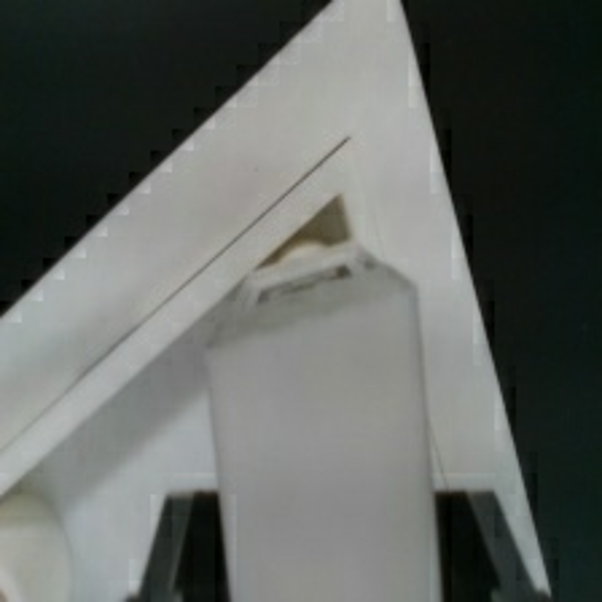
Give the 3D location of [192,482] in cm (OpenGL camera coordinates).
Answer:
(-4.3, -3.9, -16.0)

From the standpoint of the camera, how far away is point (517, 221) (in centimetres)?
14.4

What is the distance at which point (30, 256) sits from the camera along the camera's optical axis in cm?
15.5

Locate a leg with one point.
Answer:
(310, 404)

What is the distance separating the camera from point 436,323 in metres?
0.123

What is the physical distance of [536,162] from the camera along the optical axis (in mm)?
142

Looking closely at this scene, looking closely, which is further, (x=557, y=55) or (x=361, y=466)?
(x=557, y=55)

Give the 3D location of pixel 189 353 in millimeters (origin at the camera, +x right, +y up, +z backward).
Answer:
(-42, -12, -154)

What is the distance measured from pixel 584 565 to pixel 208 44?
6.73 inches

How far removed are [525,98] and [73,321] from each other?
0.148 meters

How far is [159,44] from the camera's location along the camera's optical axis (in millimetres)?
145

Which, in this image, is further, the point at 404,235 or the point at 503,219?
the point at 503,219

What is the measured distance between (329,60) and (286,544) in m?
0.079

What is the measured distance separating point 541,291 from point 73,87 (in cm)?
16.6

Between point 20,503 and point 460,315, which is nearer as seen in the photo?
point 460,315

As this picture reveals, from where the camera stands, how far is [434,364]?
12.4cm

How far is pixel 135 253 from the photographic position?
0.414 ft

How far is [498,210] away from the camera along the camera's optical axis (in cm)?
14.4

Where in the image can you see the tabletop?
[162,296]
